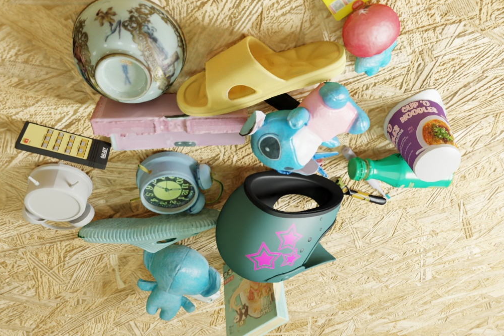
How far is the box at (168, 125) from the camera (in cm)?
74.9
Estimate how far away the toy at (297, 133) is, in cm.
72.9
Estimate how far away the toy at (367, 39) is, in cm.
71.0
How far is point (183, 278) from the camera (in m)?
0.951
